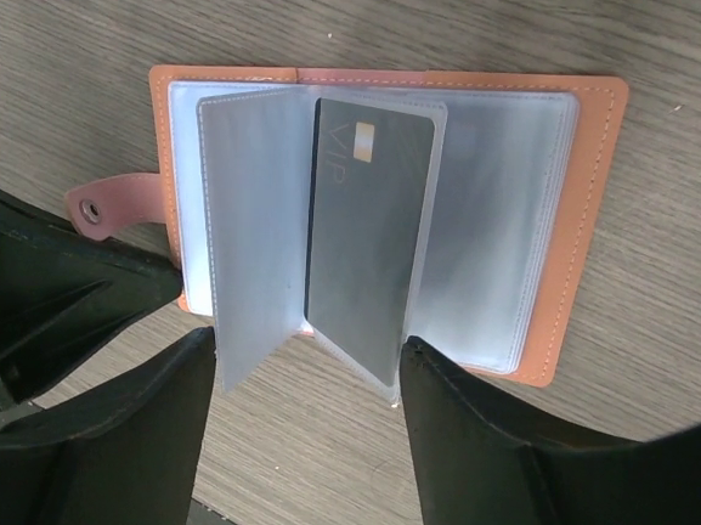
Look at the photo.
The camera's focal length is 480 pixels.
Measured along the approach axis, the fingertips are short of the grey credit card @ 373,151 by 38 mm.
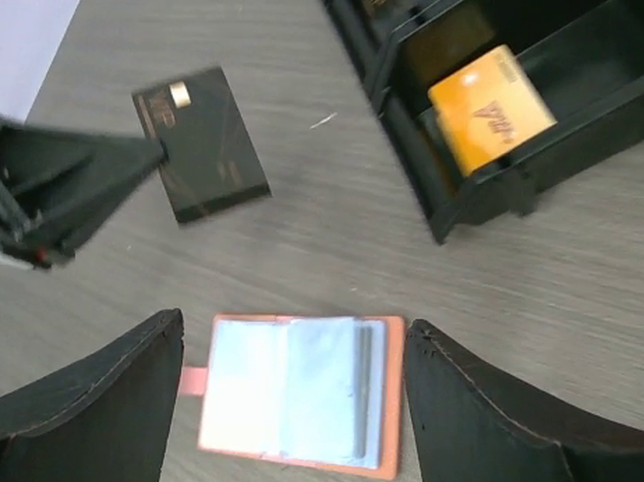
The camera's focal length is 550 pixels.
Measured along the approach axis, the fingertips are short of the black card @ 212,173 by 144 mm.
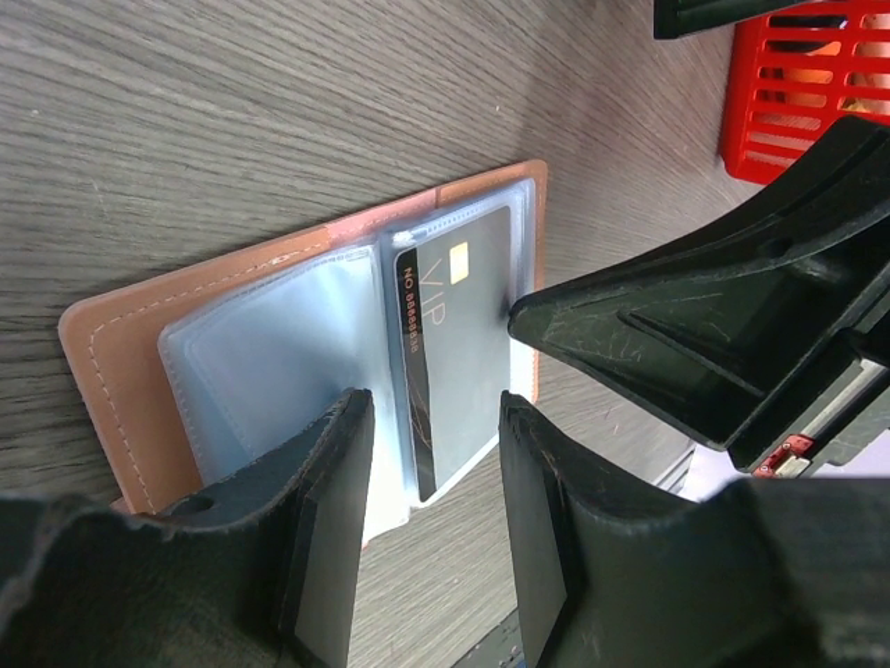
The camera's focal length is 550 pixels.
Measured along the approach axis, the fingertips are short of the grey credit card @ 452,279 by 33 mm.
